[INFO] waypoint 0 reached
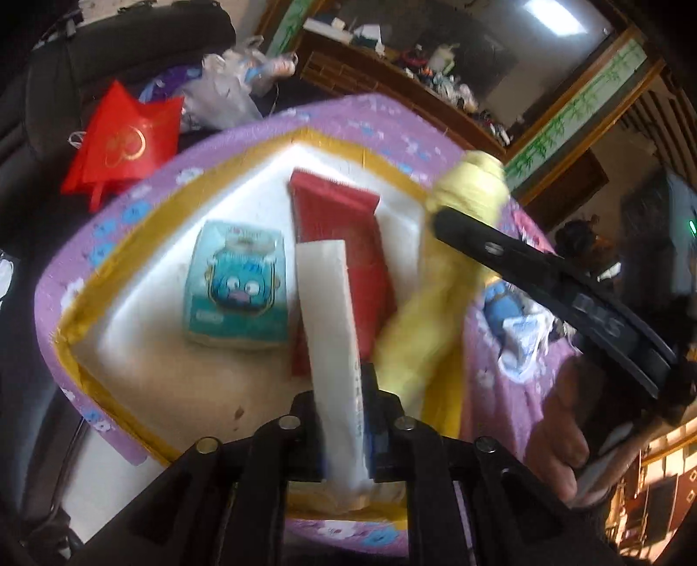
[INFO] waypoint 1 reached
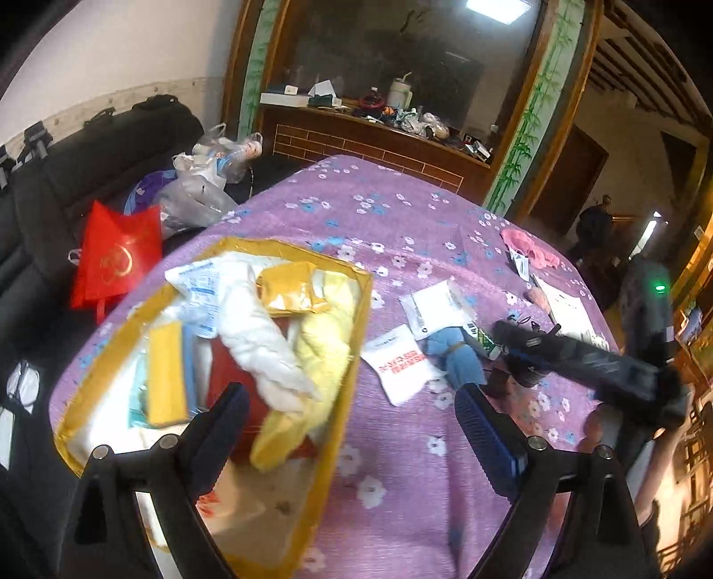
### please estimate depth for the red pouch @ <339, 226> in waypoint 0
7.9 inches

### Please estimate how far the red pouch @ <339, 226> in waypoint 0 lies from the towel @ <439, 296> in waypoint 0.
3.9 inches

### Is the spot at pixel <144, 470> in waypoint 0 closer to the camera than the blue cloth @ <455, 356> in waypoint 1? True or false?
True

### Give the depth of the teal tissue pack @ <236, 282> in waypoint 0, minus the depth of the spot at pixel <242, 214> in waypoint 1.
-9.7 inches

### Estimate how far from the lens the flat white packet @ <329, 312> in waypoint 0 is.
3.3 inches

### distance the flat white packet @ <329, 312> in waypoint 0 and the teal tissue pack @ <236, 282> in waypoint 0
3.1 inches

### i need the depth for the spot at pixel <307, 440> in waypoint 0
3.0 inches

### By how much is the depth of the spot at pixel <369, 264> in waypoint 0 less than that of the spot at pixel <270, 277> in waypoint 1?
2.5 inches

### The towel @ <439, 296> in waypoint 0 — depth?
5.5 inches

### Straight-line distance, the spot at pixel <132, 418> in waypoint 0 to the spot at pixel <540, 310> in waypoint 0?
16.0 inches

